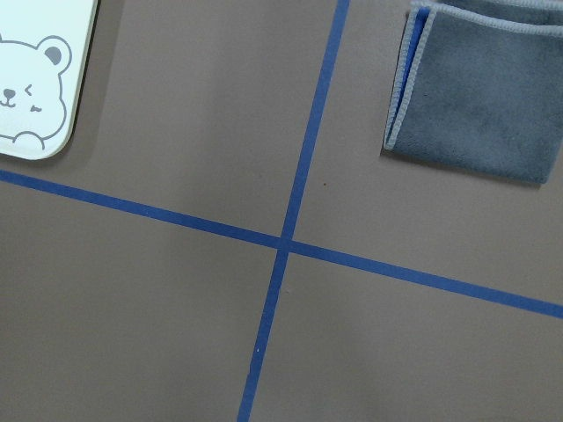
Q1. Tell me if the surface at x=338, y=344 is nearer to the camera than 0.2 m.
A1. No

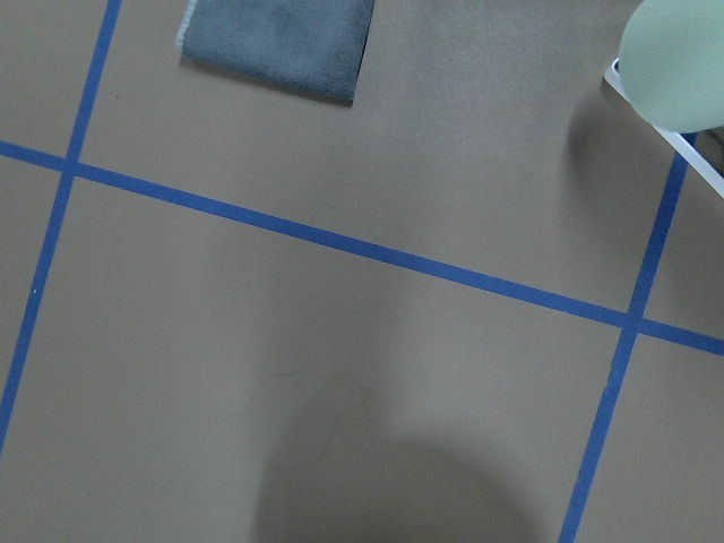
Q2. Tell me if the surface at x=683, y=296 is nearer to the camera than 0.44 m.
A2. Yes

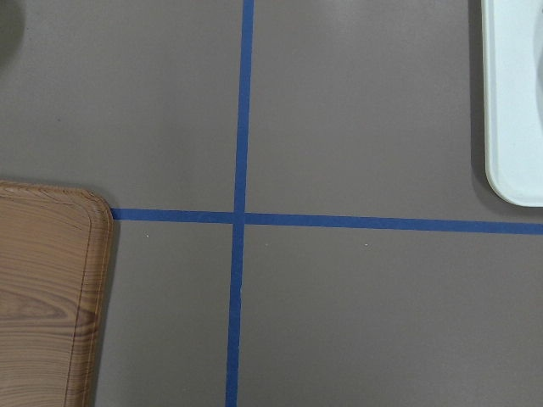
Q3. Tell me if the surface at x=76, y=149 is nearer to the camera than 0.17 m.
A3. No

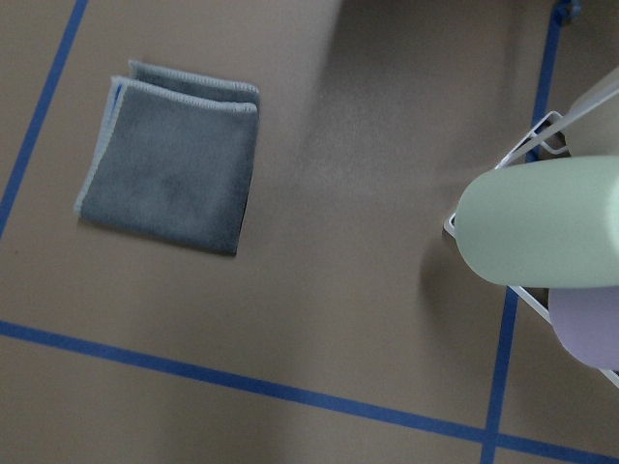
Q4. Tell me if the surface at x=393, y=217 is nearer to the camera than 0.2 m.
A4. No

